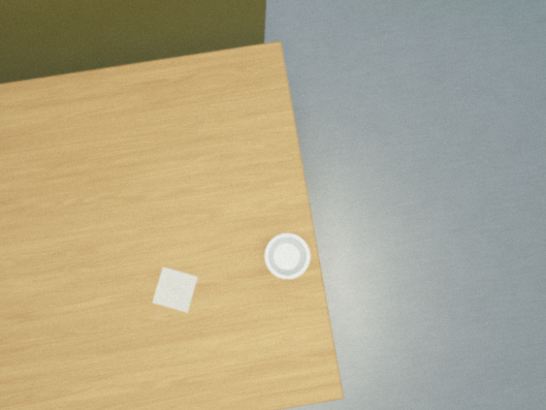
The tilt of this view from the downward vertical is 6 degrees.
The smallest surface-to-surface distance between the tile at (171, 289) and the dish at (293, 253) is 10 centimetres.
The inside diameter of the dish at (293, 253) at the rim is 5 centimetres.
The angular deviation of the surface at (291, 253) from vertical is 89 degrees.
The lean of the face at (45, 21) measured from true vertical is 0 degrees.
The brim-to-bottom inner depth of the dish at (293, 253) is 2 centimetres.
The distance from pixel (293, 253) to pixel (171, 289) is 18 centimetres.
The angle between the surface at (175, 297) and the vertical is 90 degrees.
